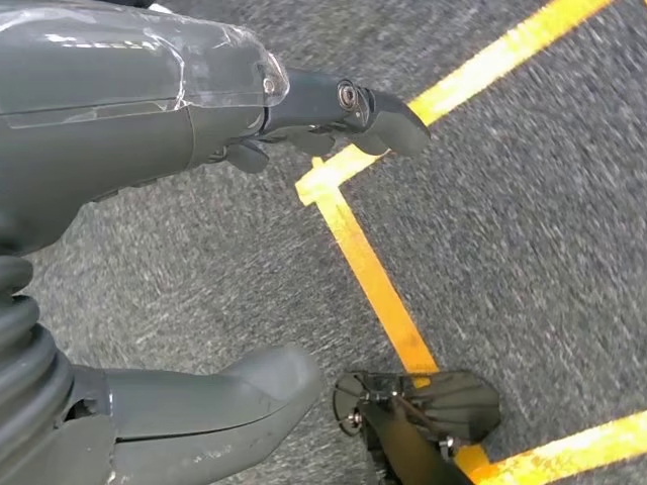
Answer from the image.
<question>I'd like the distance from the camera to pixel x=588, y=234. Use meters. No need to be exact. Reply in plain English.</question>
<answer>I'd say 0.45 meters.</answer>
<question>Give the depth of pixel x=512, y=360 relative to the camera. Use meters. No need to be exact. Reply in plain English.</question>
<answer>Depth: 0.49 meters.</answer>
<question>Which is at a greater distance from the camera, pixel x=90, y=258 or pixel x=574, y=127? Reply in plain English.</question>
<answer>Pixel x=90, y=258 is the farther one.</answer>
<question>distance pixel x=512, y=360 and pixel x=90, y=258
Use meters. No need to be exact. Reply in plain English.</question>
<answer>Straight line: 0.64 meters.</answer>
